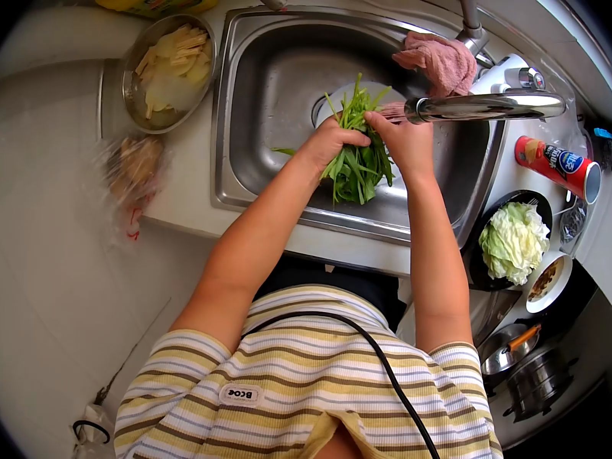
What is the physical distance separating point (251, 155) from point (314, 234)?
0.815 ft

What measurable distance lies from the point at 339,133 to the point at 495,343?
794 millimetres

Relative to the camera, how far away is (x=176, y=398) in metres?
0.13

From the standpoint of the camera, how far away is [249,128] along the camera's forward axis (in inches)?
20.00

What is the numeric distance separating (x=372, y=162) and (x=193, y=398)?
36.5 cm

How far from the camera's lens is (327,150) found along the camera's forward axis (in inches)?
12.07

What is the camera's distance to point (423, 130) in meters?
0.24

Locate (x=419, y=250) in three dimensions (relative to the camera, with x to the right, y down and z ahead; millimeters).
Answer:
(153, 28, 291)

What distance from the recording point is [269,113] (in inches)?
20.79

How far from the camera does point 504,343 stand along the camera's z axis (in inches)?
18.73

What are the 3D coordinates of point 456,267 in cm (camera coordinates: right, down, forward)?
(20.4, 5.1, 26.7)

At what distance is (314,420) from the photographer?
5.82 inches

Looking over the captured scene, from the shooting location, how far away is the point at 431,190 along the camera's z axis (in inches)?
10.20

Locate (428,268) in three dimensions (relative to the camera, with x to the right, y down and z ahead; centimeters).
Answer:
(16.2, 5.1, 27.7)

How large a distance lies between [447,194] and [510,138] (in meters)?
0.22

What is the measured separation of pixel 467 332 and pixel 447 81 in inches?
14.35

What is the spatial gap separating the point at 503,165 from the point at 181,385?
605mm

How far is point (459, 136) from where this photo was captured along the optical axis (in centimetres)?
45.0
